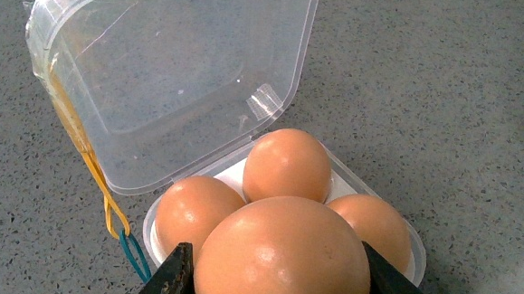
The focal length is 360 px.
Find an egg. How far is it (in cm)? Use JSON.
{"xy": [281, 270], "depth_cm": 7.5}
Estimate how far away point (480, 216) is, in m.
0.20
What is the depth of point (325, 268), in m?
0.07
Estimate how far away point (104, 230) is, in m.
0.20
